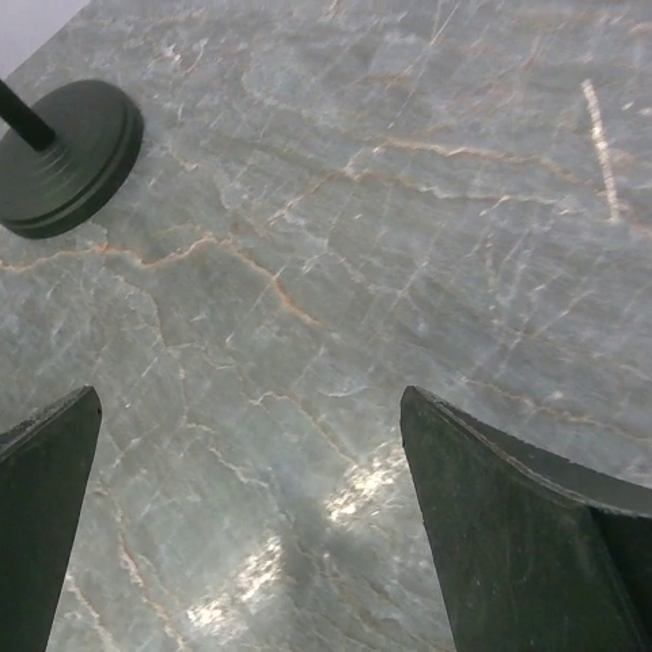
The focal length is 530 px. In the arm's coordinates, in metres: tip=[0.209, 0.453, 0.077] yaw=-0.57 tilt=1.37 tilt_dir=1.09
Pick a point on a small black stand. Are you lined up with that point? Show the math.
Small black stand: at (67, 152)
Where the gripper would land if lowered straight down: (314, 453)
Offset right in the picture ≈ -0.134 m
Offset up in the picture ≈ 0.186 m
Picture right, in the arm's axes = (cos(yaw), sin(yaw)) = (cos(-0.57), sin(-0.57)) = (0.842, -0.540)
Picture up, in the arm's axes = (-sin(yaw), cos(yaw)) = (0.540, 0.842)
Move = offset right × picture right + offset up × picture up = -0.134 × (0.842, -0.540) + 0.186 × (0.540, 0.842) = (-0.012, 0.229) m
Target = tip + move = (0.209, 0.453) + (-0.012, 0.229) = (0.197, 0.682) m
Distance to move = √((-0.012)² + 0.229²) = 0.229 m
Lined up (within 0.02 m)? 0.229 ≥ 0.02, so no
